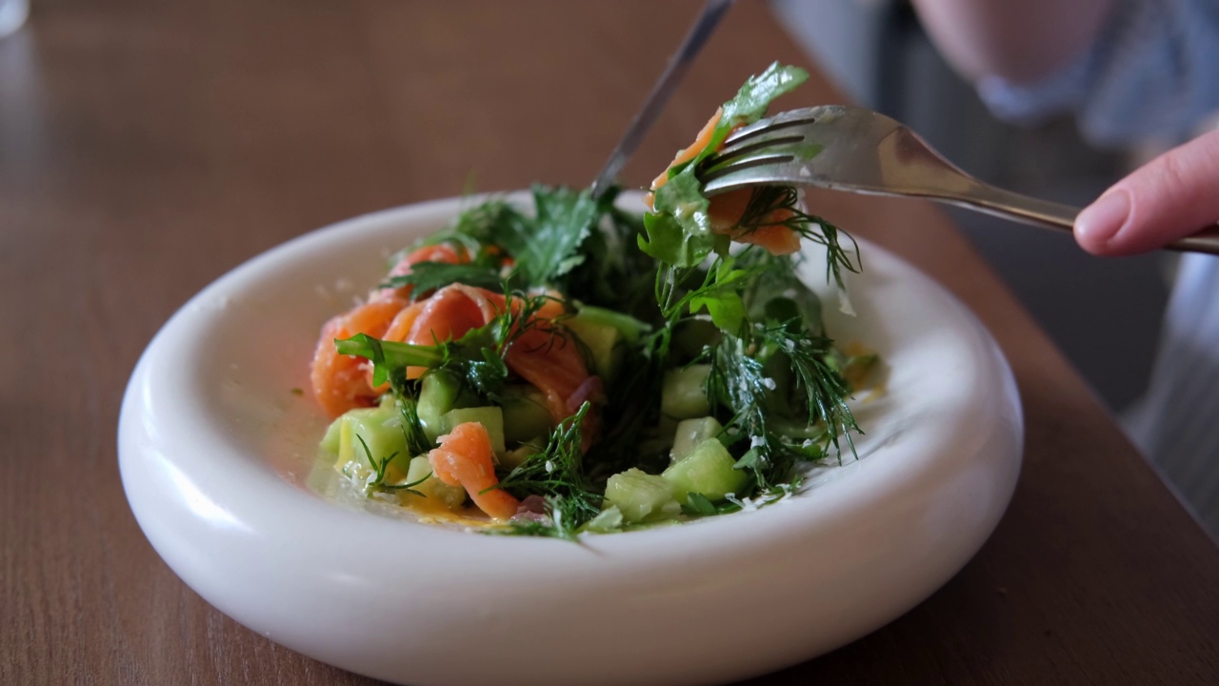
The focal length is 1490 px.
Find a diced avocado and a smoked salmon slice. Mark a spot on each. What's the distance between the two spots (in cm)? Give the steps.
Diced avocado: at (706, 473), depth ≈ 38.8 cm
Smoked salmon slice: at (472, 469), depth ≈ 38.7 cm
Gap in the image plane ≈ 6.1 cm
Depth gap = 38.8 - 38.7 = 0.1 cm
Distance = sqrt(gap in the image plane^2 + depth gap^2) = sqrt(6.1^2 + 0.1^2) = 6.1 cm
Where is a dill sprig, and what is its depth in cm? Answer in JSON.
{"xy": [763, 394], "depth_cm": 40.9}
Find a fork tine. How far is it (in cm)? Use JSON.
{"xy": [771, 126], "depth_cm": 37.6}
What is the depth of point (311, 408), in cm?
44.6
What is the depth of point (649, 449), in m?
0.43
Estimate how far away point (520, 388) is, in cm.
42.1
